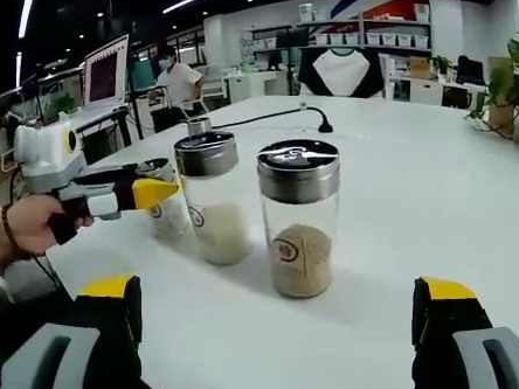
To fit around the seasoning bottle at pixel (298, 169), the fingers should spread 0.049 m.
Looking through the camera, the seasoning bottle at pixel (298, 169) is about 0.141 m away.
